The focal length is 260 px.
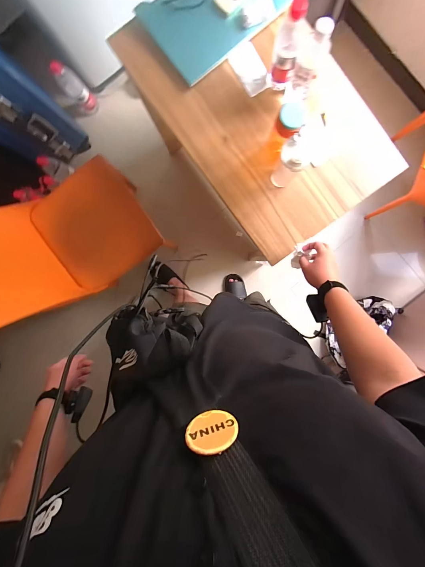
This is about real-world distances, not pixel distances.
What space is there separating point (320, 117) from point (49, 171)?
1.261m

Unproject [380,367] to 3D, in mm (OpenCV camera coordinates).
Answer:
(266, 129, 405)

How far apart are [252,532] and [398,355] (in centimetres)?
36.9

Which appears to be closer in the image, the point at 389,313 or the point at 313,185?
the point at 313,185

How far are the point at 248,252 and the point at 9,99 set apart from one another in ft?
4.006

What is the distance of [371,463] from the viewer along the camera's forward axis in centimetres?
17.7

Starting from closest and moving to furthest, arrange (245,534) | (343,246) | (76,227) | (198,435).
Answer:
(245,534) < (198,435) < (76,227) < (343,246)

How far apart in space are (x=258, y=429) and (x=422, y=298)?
5.291ft

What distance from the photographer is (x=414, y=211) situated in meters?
1.564

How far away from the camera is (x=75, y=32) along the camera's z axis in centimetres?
116.5

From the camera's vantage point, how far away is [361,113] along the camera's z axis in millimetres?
693

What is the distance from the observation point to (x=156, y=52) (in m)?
0.710

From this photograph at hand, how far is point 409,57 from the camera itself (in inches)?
58.48

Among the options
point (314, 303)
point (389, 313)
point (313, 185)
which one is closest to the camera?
point (314, 303)

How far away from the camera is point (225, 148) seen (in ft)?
2.439

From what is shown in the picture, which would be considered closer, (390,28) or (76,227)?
(76,227)

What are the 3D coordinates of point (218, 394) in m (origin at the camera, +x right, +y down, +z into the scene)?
(0.007, 0.108, 0.266)

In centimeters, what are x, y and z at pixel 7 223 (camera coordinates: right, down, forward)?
(-75.8, -22.9, 101.1)

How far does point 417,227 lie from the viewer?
158.7 cm

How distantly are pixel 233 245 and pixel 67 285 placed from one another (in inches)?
33.58

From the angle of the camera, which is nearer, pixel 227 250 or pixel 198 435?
pixel 198 435

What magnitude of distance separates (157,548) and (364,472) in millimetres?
134

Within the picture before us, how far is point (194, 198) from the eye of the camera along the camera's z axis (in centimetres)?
141.0
